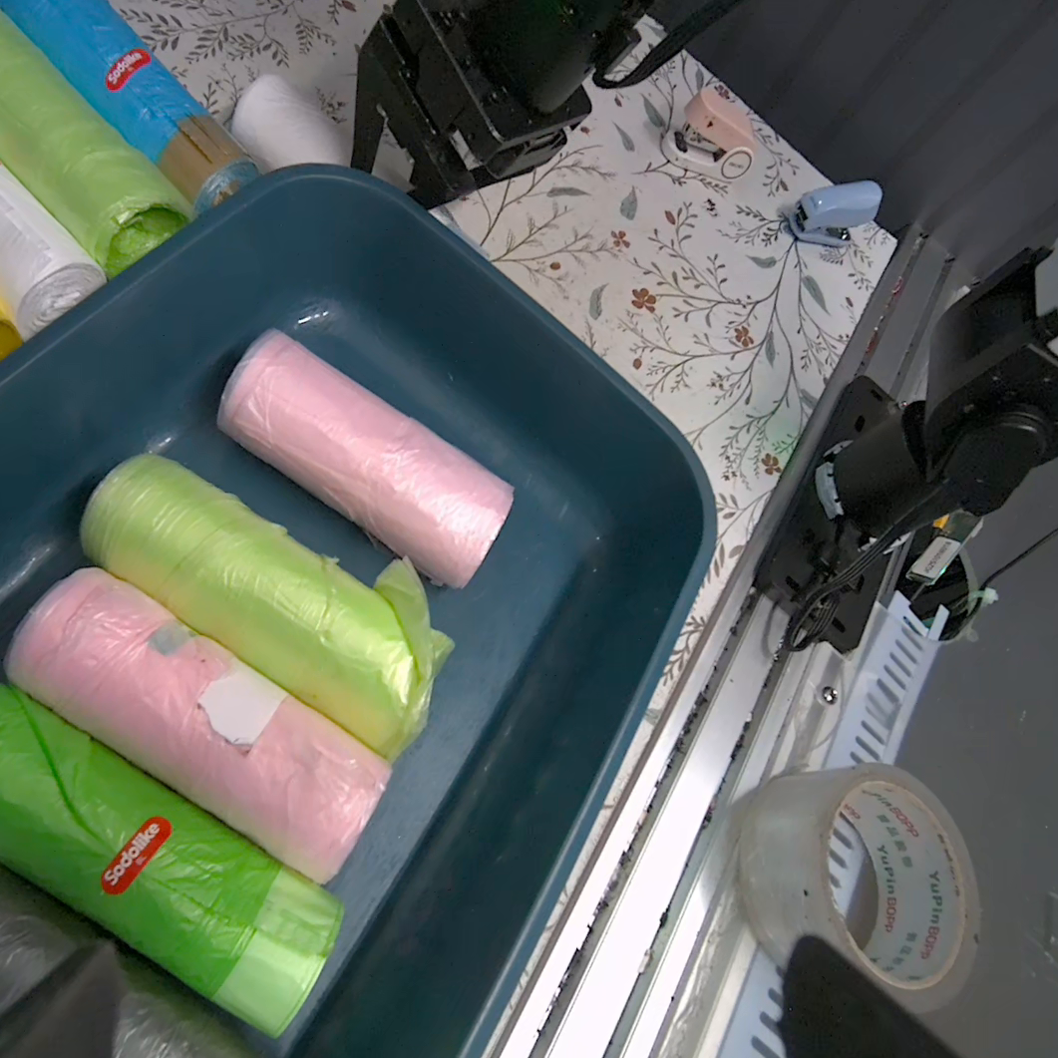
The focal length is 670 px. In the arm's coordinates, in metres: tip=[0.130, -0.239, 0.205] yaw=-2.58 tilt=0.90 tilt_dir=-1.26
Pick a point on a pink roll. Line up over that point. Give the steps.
Pink roll: at (330, 435)
Spot straight below the gripper: (313, 923)
Error right in the picture ≈ -0.007 m (as if seen from straight overhead; perspective puts the point's pixel right of the landing spot)
Error up in the picture ≈ 0.179 m
Picture right, in the arm's axes = (cos(yaw), sin(yaw)) = (cos(-2.58), sin(-2.58)) = (-0.846, -0.533)
Picture up, in the arm's axes = (-sin(yaw), cos(yaw)) = (0.533, -0.846)
Move = error right × picture right + error up × picture up = -0.007 × (-0.846, -0.533) + 0.179 × (0.533, -0.846) = (0.101, -0.148) m
Target = tip + move = (0.130, -0.239) + (0.101, -0.148) = (0.231, -0.387) m
Distance to move = √(0.101² + (-0.148)²) = 0.179 m
Lined up before the move (within 0.02 m)? 0.179 ≥ 0.02, so no
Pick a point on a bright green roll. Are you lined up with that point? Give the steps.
Bright green roll: at (78, 165)
Spot straight below the gripper: (313, 923)
Error right in the picture ≈ -0.123 m
Error up in the picture ≈ 0.280 m
Picture right, in the arm's axes = (cos(yaw), sin(yaw)) = (cos(-2.58), sin(-2.58)) = (-0.846, -0.533)
Picture up, in the arm's axes = (-sin(yaw), cos(yaw)) = (0.533, -0.846)
Move = error right × picture right + error up × picture up = -0.123 × (-0.846, -0.533) + 0.280 × (0.533, -0.846) = (0.253, -0.171) m
Target = tip + move = (0.130, -0.239) + (0.253, -0.171) = (0.383, -0.410) m
Distance to move = √(0.253² + (-0.171)²) = 0.305 m
Lined up (within 0.02 m)? 0.305 ≥ 0.02, so no
